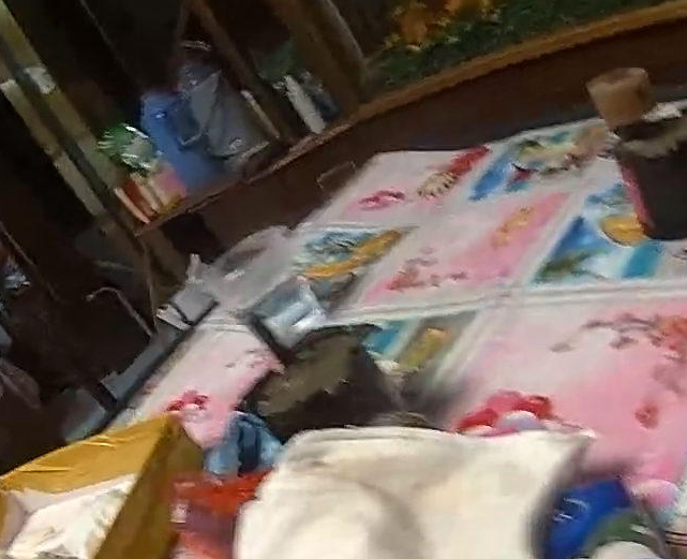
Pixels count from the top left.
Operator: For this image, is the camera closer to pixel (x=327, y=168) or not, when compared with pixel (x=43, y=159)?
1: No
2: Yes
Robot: 2
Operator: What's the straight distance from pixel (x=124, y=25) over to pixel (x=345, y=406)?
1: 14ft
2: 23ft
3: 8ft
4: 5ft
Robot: 3
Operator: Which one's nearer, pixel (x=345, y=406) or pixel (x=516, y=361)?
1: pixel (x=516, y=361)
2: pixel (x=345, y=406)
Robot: 2
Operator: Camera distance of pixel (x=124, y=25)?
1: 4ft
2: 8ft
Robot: 2
